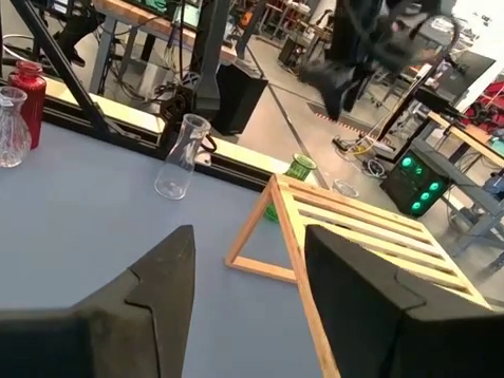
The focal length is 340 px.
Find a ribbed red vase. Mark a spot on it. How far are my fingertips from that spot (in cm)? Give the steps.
Where the fingertips would meet: at (246, 243), depth ≈ 10.9 cm
Ribbed red vase: at (25, 78), depth ≈ 50.9 cm
Ahead = object depth − fingertip depth = 50.9 − 10.9 = 40.0 cm
Right of the fingertips ≈ -29.0 cm
Down from the fingertips ≈ -17.7 cm
Distance = √(ahead² + right² + down²) = √(40.0² + (-29.0)² + (-17.7)²) = 52.5 cm
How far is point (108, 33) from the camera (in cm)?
183.4
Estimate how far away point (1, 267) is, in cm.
38.1
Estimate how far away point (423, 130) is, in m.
3.50
